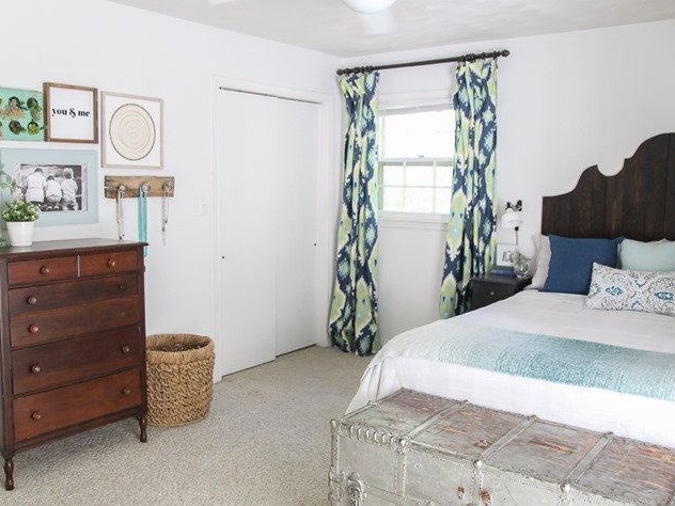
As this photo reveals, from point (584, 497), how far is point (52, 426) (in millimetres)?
2424

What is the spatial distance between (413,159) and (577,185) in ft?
4.40

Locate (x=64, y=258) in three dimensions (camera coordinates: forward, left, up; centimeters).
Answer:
(316, 131, -3)

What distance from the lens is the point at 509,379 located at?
257 centimetres

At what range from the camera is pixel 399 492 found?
2295 millimetres

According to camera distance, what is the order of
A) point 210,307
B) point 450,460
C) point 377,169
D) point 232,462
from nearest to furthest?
point 450,460, point 232,462, point 210,307, point 377,169

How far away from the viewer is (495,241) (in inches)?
186

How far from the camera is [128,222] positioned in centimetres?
397

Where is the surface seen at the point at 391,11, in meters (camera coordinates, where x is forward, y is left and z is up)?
(3.94, -0.32, 1.45)

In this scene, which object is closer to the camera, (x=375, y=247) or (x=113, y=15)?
(x=113, y=15)

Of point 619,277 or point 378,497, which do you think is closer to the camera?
point 378,497

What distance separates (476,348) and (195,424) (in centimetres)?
184

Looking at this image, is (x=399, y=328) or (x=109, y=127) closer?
(x=109, y=127)

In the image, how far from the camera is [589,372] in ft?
8.13

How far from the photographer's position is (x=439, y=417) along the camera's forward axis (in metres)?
2.45

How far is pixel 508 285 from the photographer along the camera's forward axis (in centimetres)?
432

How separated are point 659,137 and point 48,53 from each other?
3.64 meters

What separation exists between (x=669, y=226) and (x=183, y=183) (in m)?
3.11

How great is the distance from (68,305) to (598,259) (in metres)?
3.03

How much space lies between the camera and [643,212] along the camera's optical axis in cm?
420

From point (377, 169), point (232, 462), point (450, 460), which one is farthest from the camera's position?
point (377, 169)

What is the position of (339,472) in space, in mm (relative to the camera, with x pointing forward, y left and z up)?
(2439, -6, -816)

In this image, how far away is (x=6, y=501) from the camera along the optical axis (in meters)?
2.89
